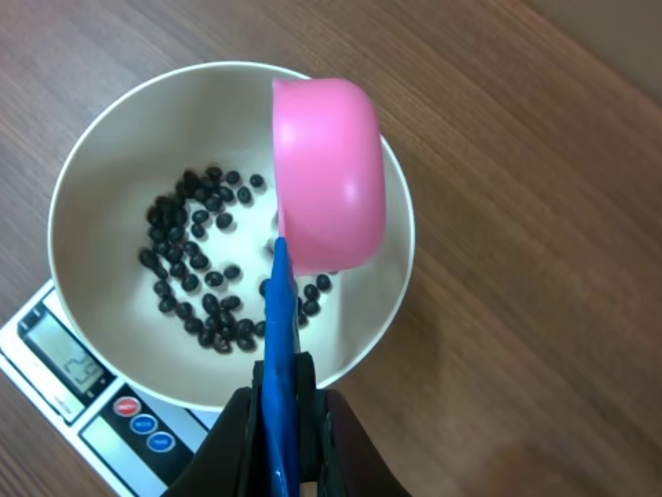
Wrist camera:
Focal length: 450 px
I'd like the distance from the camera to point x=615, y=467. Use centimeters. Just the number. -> 30.6
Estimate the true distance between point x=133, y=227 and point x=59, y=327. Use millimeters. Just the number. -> 79
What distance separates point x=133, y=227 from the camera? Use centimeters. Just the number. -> 24.6
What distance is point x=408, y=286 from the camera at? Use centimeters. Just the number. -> 31.4
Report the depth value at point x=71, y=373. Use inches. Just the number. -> 9.9
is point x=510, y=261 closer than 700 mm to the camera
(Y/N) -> Y.
